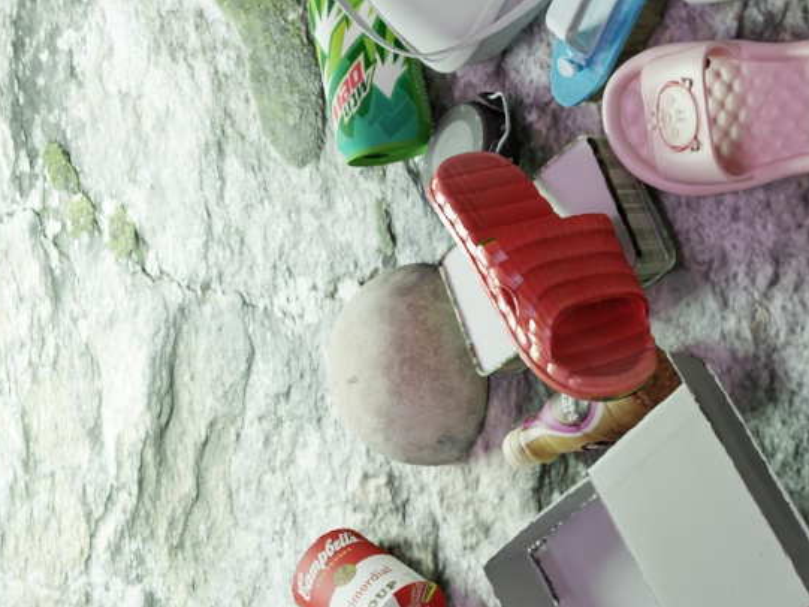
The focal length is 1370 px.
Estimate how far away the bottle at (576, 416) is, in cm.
102.5
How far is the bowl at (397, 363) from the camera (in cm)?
117.2
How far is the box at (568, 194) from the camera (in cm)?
104.1
